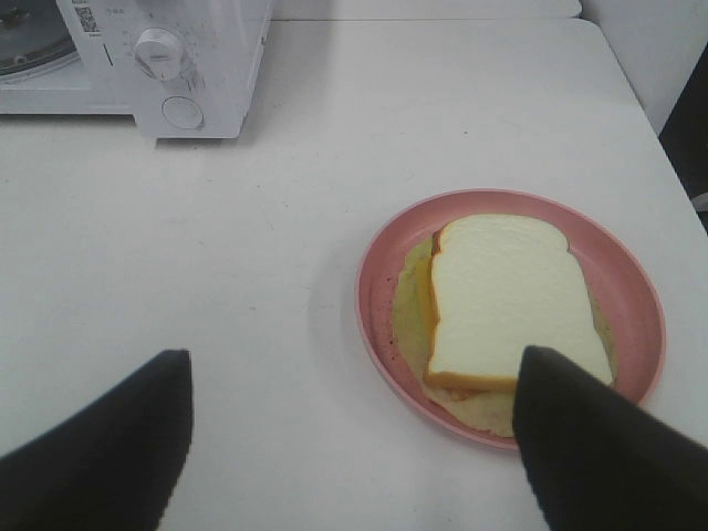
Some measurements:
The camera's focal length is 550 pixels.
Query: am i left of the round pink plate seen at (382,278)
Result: yes
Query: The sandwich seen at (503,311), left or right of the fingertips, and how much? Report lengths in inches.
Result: right: 3.9 inches
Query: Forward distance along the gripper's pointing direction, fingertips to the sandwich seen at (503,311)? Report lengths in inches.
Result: 8.3 inches
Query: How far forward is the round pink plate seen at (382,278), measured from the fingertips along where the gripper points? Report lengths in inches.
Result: 11.2 inches
